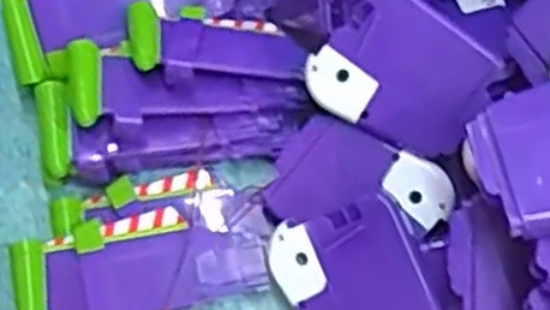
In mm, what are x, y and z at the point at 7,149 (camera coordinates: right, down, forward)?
(-107, -3, 356)

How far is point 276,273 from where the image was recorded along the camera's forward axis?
317 millimetres

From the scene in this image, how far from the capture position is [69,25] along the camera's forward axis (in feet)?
1.139

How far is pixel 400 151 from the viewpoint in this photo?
0.316 meters

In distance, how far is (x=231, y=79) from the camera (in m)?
0.334

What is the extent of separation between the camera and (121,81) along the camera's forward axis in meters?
0.336

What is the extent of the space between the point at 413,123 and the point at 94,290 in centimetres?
13.0

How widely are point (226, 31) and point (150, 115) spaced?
4.9 cm

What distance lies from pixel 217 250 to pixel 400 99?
87mm

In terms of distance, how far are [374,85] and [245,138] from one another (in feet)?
0.189

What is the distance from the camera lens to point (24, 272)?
32.2 cm

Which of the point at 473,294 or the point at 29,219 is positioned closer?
the point at 473,294

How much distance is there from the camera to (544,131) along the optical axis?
0.263 metres

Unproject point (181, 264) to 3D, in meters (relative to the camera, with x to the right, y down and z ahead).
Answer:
(-0.034, 0.040, 0.321)

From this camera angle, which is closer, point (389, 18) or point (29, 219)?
point (389, 18)

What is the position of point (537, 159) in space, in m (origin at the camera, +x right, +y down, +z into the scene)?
(0.080, 0.001, 0.259)

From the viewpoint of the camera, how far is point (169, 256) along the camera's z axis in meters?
0.322

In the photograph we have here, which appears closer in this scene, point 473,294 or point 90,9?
point 473,294

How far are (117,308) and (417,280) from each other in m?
0.108

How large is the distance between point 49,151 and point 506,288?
0.173 metres

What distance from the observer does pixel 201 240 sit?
32.4cm
